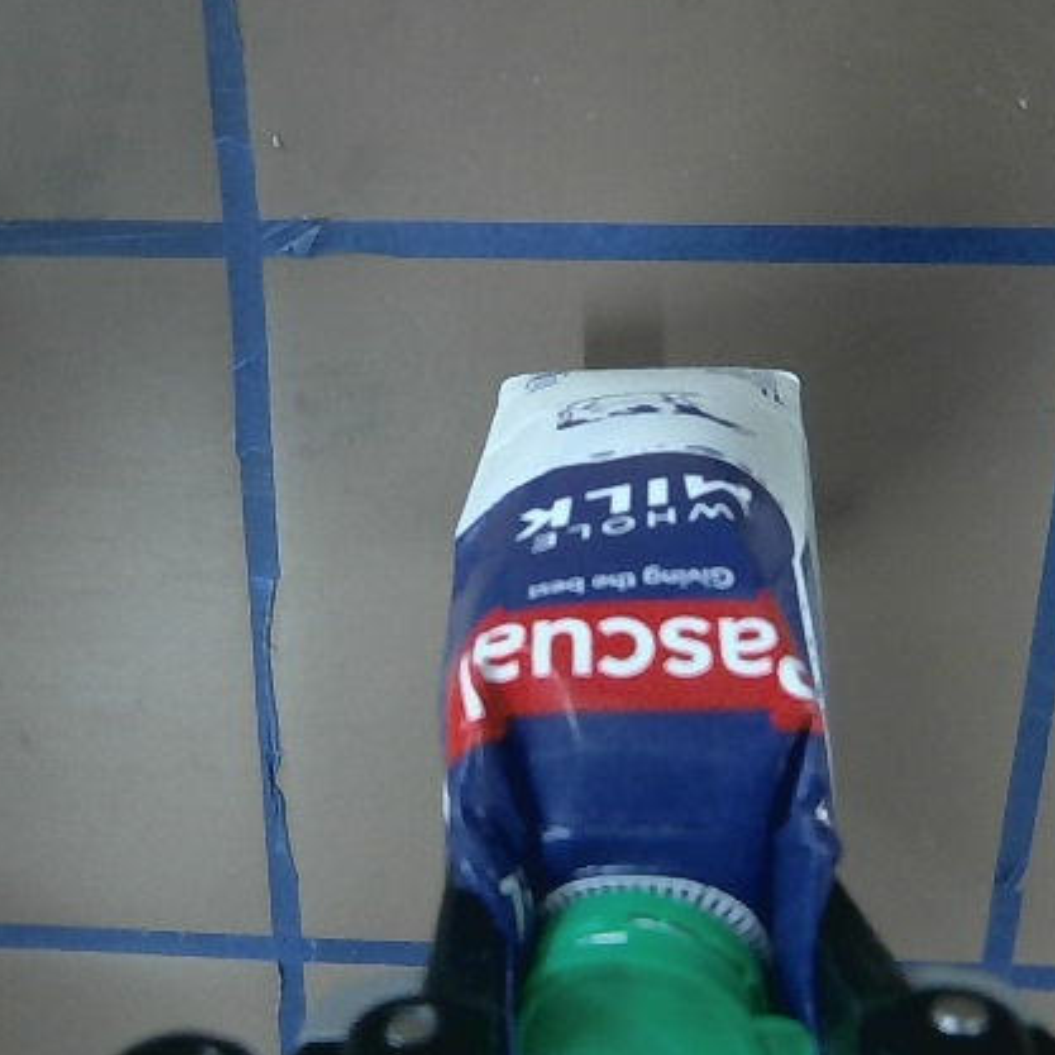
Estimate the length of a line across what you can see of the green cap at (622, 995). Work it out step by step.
Physical size ~ 2.7 cm
Opposite edges: (524, 995), (767, 995)
Apparent size = 767 - 524 = 243 px
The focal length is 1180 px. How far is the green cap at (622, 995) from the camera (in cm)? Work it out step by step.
Depth = focal length * physical size / apparent size = 1180 * 2.7 / 243 = 13.1 cm
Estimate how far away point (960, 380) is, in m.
0.330
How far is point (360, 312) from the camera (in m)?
0.333
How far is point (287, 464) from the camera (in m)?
0.348
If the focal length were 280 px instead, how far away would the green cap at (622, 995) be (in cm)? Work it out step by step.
Depth = focal length * physical size / apparent size = 280 * 2.7 / 243 = 3.1 cm
